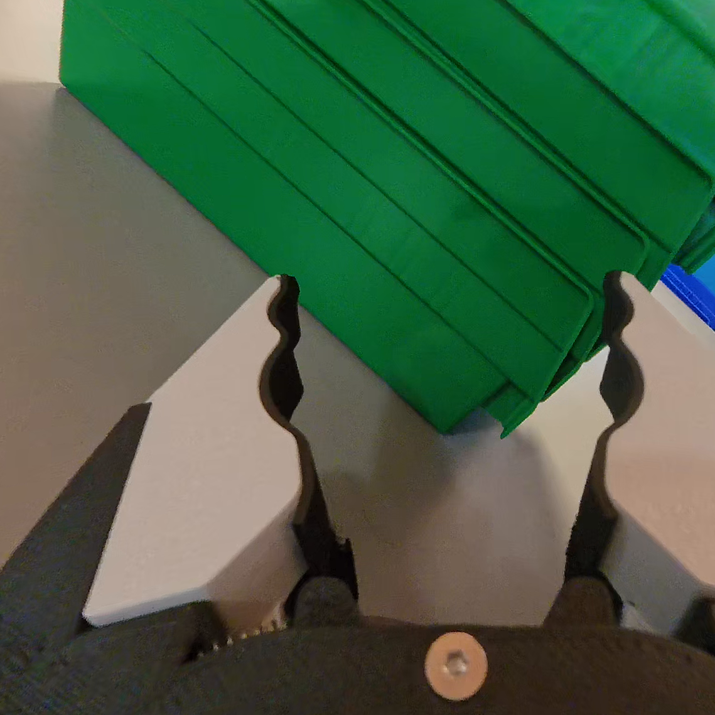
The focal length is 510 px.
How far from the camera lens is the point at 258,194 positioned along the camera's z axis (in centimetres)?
23.2

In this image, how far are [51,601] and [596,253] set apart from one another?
0.15 metres

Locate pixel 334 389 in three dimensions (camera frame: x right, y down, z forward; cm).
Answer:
(-0.7, 1.3, 22.7)

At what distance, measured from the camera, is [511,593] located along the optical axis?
0.644 feet

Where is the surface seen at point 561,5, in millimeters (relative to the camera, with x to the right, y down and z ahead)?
(61, -105, 135)

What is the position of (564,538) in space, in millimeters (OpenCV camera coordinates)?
(99, 85, 229)

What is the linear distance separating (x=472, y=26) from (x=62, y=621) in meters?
0.17

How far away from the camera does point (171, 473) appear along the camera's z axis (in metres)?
0.08

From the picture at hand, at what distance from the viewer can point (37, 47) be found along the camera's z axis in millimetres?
296

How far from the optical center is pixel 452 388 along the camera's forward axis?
0.22 m

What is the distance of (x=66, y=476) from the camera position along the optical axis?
0.520 ft

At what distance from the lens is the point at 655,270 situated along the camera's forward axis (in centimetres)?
14.7

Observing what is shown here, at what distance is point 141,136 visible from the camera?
0.854 feet

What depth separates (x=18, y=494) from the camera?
0.15 metres
